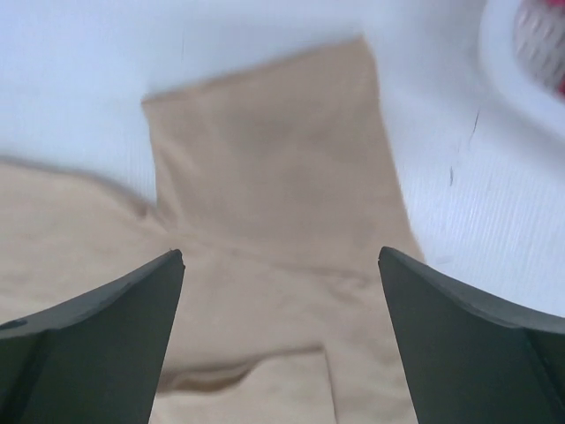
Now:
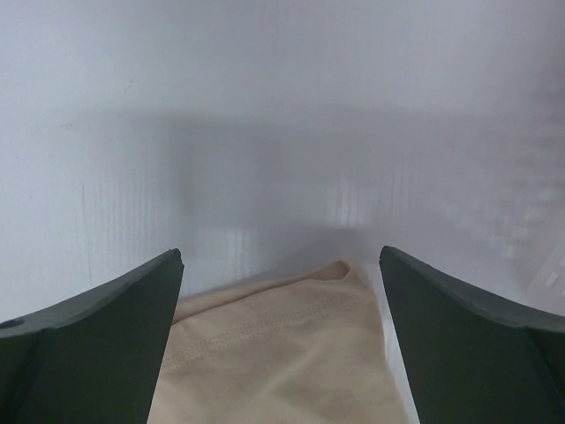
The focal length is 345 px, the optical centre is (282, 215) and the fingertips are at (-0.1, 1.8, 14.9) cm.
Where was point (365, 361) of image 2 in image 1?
[366, 131]
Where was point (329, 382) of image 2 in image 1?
[339, 146]
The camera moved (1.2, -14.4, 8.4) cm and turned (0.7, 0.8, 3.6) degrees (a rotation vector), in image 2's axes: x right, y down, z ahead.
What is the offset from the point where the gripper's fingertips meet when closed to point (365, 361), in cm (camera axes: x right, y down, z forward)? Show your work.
In image 1: (366, 131)
Lens distortion: small
Corrected for the turn = (366, 131) rotated by (-0.7, -0.8, -3.6) degrees = (355, 131)
Disparity in y = 131 - 361 = -230 px
Pixels from centre = 131 - 215 = -84 px
Depth = (focal length * move down - pixels from centre * move ahead) / disparity = (345 * (-14.4) - (-84) * 8.4) / (-230) = (-4968 - (-705.6)) / (-230) = -4262.4 / (-230) = 18.5 cm
Right of the camera = (x - centre x) * depth / focal length = (365 - 282) * 18.5 / 345 = 4.5 cm
Down from the camera = (y - centre y) * depth / focal length = (361 - 215) * 18.5 / 345 = 7.8 cm
From the fingertips = (right, down, depth) - fingertips = (4.5, 7.8, 18.5) - (-0.1, 1.8, 14.9) = (4.6, 6.0, 3.6) cm
Would closing now pinch that exact spot? no
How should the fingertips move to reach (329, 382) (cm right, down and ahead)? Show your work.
In image 1: (339, 146)
Lens distortion: small
Corrected for the turn = (339, 146) rotated by (-0.7, -0.8, -3.6) degrees = (330, 147)
Disparity in y = 147 - 382 = -235 px
Pixels from centre = 147 - 215 = -68 px
Depth = (focal length * move down - pixels from centre * move ahead) / disparity = (345 * (-14.4) - (-68) * 8.4) / (-235) = (-4968 - (-571.2)) / (-235) = -4396.8 / (-235) = 18.7 cm
Right of the camera = (x - centre x) * depth / focal length = (329 - 282) * 18.7 / 345 = 2.5 cm
Down from the camera = (y - centre y) * depth / focal length = (382 - 215) * 18.7 / 345 = 9.1 cm
From the fingertips = (right, down, depth) - fingertips = (2.5, 9.1, 18.7) - (-0.1, 1.8, 14.9) = (2.6, 7.3, 3.8) cm
Would closing now pinch that exact spot? no
